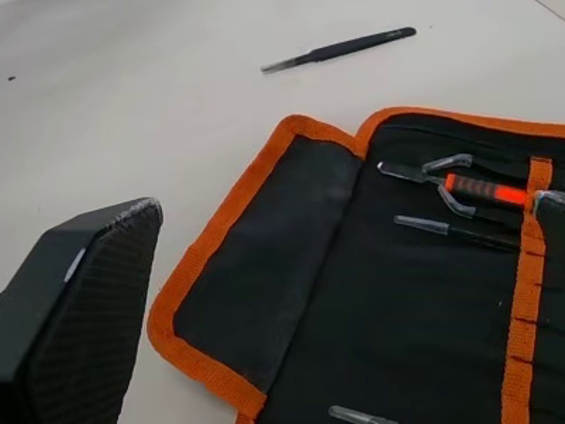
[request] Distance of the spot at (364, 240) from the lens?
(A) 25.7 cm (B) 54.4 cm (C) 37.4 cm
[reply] A
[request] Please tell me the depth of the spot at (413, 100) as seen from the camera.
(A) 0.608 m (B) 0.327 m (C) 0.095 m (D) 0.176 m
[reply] B
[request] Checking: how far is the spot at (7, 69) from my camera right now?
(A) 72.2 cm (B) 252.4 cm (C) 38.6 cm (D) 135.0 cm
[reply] C
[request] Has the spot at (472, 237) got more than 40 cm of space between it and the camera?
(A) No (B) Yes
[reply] A
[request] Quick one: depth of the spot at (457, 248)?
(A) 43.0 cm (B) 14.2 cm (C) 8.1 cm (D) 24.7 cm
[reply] D
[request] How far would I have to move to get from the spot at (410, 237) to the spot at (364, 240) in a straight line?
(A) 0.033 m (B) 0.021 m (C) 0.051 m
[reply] B
